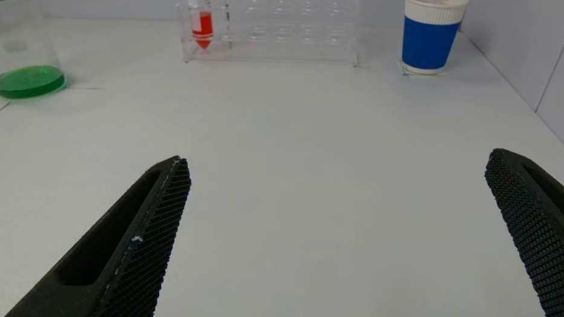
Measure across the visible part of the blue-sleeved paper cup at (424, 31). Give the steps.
Real span: about 6.3 cm
Edge pixels: (404, 30), (455, 33)
Apparent span = sqrt((455 - 404)^2 + (33 - 30)^2) = 51 px
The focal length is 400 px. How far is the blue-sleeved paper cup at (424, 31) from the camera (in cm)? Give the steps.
Depth = focal length * real span / apparent span = 400 * 6.3 / 51 = 49.4 cm
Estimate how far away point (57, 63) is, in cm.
46.2
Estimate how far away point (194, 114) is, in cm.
42.9
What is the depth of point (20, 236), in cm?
28.5
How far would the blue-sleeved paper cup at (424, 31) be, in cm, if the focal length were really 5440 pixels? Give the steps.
Depth = focal length * real span / apparent span = 5440 * 6.3 / 51 = 672.0 cm
